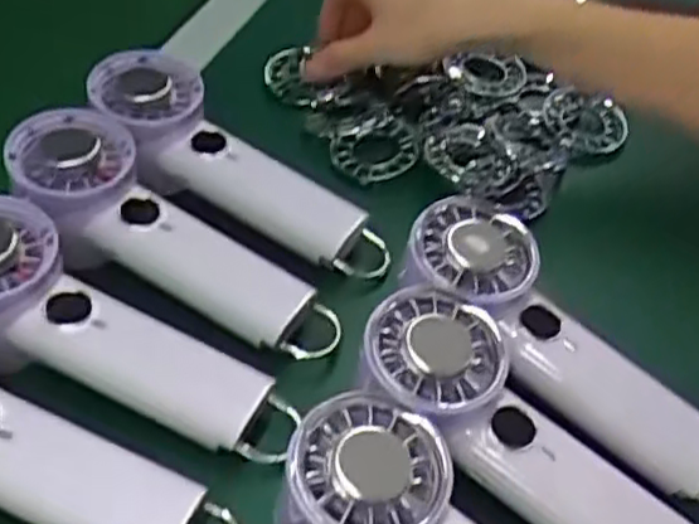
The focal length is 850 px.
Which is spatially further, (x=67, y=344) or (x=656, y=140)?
(x=656, y=140)

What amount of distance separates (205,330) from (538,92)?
0.33m

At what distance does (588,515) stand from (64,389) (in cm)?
23.3

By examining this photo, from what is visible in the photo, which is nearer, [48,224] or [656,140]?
[48,224]

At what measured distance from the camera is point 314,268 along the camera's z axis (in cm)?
45.3

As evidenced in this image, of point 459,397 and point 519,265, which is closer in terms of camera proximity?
point 459,397

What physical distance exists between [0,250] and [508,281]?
0.760 ft

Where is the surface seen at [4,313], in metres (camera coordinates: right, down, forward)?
(-0.151, 0.022, 0.380)

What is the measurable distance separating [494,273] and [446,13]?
26.4 cm

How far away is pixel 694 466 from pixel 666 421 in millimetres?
23

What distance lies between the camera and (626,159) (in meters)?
0.58

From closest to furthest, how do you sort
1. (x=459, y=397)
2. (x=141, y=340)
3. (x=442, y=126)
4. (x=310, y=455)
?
(x=310, y=455)
(x=459, y=397)
(x=141, y=340)
(x=442, y=126)

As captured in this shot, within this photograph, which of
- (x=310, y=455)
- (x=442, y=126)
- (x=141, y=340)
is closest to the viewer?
(x=310, y=455)

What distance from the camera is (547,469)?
0.35m

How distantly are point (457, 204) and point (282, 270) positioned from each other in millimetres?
94

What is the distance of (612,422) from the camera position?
37.9 cm

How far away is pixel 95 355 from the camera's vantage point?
388mm

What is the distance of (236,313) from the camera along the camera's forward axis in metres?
0.43

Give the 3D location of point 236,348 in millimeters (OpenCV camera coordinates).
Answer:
(-53, 41, 403)

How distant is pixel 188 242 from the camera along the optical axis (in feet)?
1.39

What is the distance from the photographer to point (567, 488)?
35.0 cm

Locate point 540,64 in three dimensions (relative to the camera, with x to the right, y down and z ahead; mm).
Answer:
(136, -140, 600)

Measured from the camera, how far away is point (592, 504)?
0.35 meters
